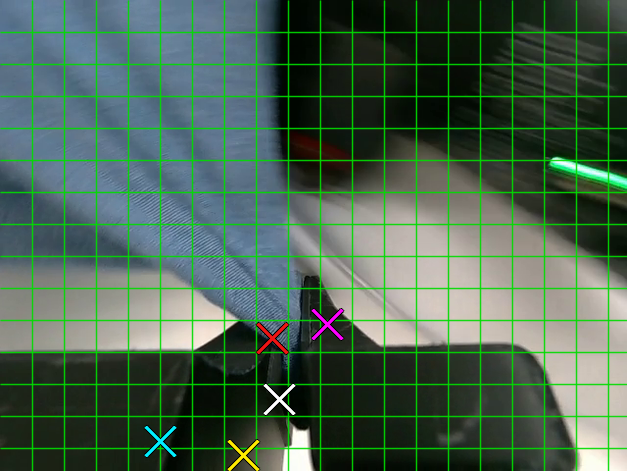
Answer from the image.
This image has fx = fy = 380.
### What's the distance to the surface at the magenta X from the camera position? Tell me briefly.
9.6 centimeters, roughly.

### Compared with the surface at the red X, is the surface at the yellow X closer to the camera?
yes

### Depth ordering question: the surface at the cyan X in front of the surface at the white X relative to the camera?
yes

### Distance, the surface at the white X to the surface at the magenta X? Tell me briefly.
roughly 2.1 centimeters

